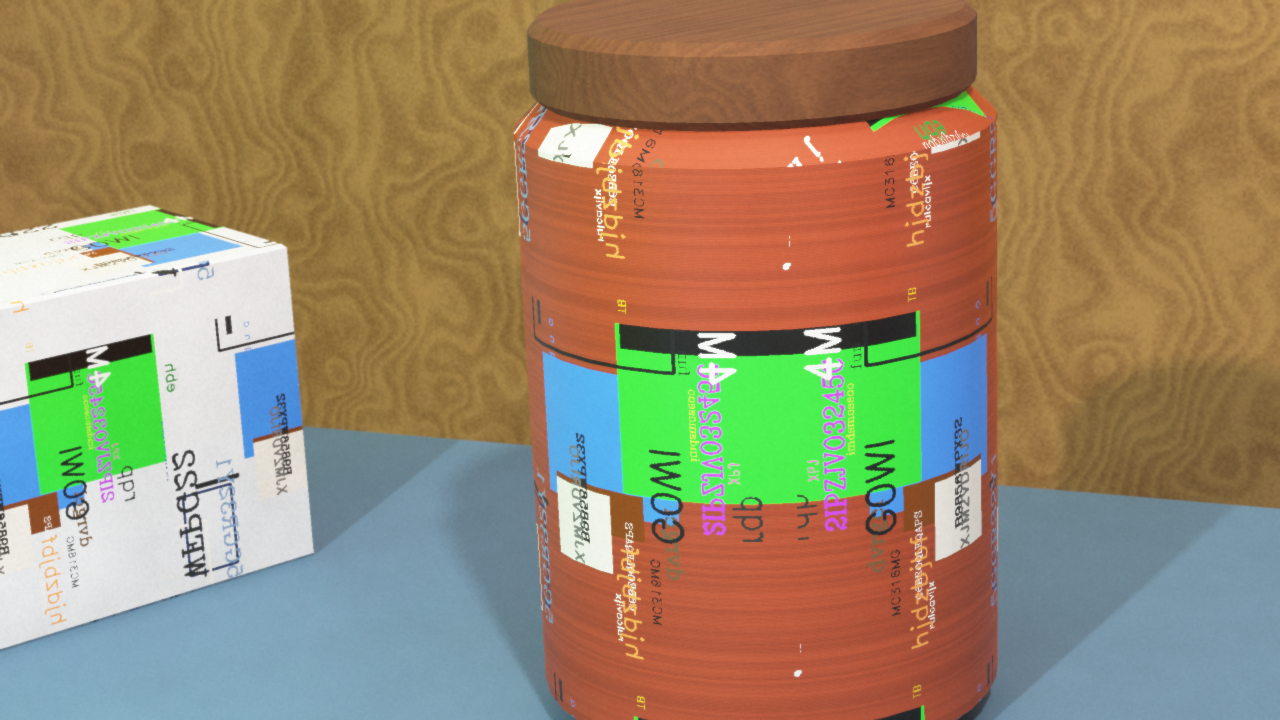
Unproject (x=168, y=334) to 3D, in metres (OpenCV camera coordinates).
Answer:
(-0.101, -0.005, 0.514)

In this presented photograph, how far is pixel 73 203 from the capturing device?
0.907 metres

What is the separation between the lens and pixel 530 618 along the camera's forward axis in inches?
20.02

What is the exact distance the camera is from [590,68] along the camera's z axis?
15.94 inches

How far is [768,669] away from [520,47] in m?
0.437

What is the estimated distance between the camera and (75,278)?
1.664 ft

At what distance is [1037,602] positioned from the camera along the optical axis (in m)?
0.505

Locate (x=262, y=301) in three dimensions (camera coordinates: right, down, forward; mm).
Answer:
(-83, -13, 528)

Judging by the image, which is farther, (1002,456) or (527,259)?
(1002,456)

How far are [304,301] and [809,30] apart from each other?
50.3 cm

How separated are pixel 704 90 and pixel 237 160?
505mm

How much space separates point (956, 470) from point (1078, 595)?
0.311 ft

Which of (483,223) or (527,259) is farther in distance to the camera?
(483,223)

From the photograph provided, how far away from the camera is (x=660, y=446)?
413 mm

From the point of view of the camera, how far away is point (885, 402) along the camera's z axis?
411 mm

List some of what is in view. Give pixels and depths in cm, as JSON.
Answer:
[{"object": "jar", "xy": [762, 357], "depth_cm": 40.4}]

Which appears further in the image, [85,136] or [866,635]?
[85,136]

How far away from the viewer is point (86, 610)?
1.688 feet
